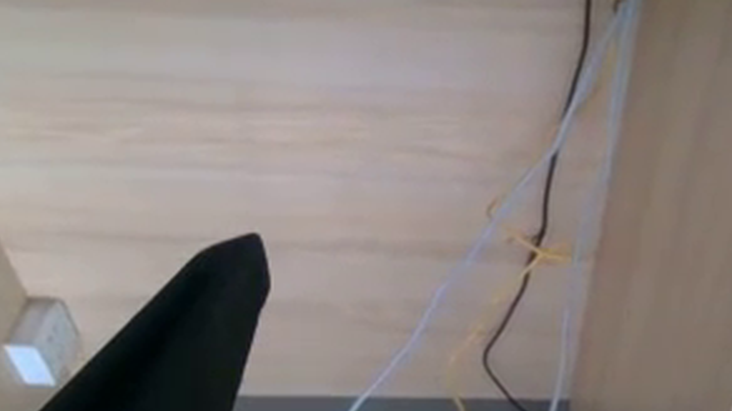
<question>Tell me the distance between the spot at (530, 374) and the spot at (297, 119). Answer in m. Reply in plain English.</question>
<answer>That's roughly 0.521m.</answer>
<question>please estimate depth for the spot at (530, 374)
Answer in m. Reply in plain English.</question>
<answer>1.214m or so.</answer>
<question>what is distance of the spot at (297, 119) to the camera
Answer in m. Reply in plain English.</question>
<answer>0.988m, roughly.</answer>
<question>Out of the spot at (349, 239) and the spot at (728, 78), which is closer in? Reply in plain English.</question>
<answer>The spot at (728, 78) is closer to the camera.</answer>
